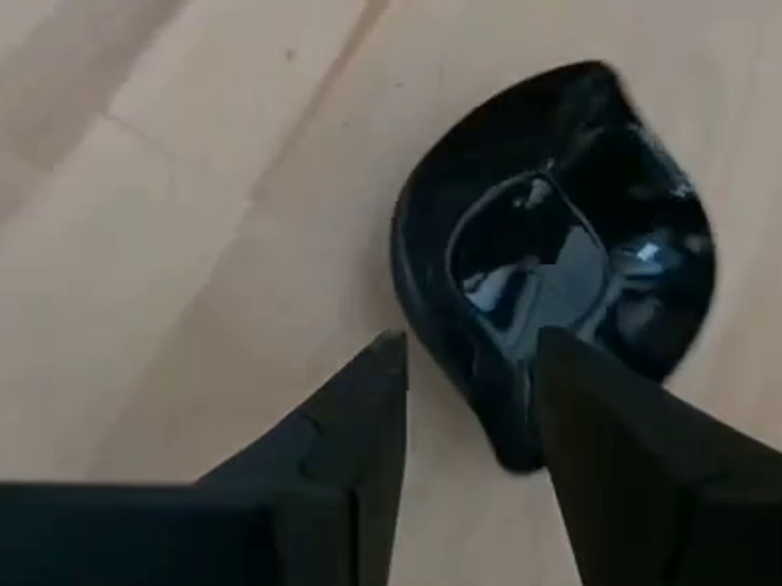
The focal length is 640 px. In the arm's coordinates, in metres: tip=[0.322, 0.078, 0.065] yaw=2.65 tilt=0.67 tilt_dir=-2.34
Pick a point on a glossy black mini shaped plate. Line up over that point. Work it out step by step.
Glossy black mini shaped plate: pixel (551, 237)
Where the gripper would land: (391, 380)
Gap right in the picture ~ 0.031 m
Gap up in the picture ~ 0.030 m
Picture right, in the arm's axes = (cos(yaw), sin(yaw)) = (cos(2.65), sin(2.65)) = (-0.882, 0.472)
Picture up, in the arm's axes = (-sin(yaw), cos(yaw)) = (-0.472, -0.882)
Move = gap right * picture right + gap up * picture up = 0.031 * (-0.882, 0.472) + 0.030 * (-0.472, -0.882) = (-0.042, -0.012) m
Target = tip + move = (0.322, 0.078) + (-0.042, -0.012) = (0.280, 0.066) m
Length of the move = sqrt((-0.042)**2 + (-0.012)**2) = 0.044 m
Lined up to begin with (within 0.02 m)? 0.044 >= 0.02, so no
